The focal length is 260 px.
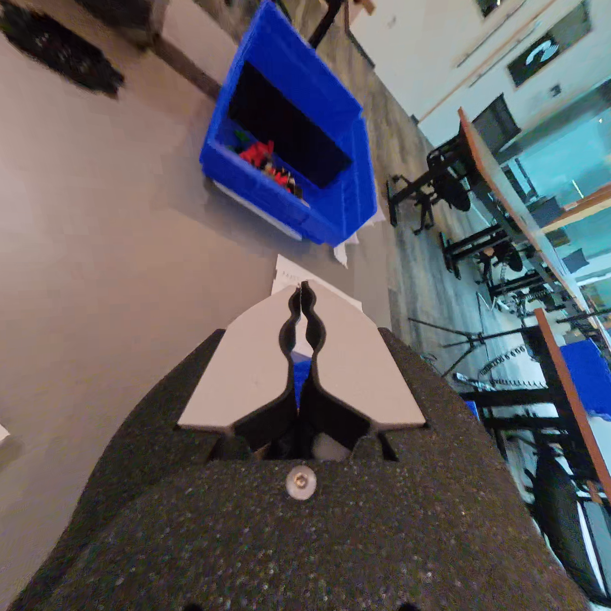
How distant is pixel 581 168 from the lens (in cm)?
410.9

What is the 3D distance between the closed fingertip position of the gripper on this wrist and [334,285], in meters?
0.27

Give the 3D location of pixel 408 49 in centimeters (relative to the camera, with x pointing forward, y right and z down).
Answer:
(344.5, 138.8, -343.6)

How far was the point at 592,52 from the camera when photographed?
3361 millimetres

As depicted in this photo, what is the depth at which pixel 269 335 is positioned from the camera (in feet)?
0.30

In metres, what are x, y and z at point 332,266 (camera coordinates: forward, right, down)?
(0.422, 0.044, -0.064)

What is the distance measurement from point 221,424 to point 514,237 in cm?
293.2

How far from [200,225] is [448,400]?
29.7 centimetres

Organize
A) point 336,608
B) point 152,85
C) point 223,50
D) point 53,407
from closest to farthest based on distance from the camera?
point 336,608 → point 53,407 → point 152,85 → point 223,50

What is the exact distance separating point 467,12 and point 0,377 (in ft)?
16.90

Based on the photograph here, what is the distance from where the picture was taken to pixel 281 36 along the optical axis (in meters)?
0.39

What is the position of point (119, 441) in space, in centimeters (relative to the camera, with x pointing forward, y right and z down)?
(6.1, -4.4, 3.2)

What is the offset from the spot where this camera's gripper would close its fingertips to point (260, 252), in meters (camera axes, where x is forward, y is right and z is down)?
(0.191, -0.058, -0.059)

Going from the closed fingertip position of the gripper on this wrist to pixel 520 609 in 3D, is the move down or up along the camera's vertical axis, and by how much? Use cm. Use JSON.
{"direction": "down", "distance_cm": 5.2}

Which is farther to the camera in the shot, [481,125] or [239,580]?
[481,125]

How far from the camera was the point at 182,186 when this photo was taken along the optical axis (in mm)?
293

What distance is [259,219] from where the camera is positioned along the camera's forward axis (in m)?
0.35

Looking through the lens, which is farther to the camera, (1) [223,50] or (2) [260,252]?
(1) [223,50]

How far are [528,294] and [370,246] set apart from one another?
4.27 m

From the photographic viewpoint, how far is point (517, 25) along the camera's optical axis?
3184 mm

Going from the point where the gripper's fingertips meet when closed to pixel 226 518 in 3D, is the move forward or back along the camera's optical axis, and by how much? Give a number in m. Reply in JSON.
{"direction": "back", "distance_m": 0.099}

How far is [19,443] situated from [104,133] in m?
0.28

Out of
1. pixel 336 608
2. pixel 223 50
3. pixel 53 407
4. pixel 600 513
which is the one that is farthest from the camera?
pixel 600 513

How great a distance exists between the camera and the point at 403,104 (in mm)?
3984

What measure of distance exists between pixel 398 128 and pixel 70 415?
14.546 ft

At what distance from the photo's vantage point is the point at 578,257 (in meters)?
3.57

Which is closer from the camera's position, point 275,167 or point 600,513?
point 275,167
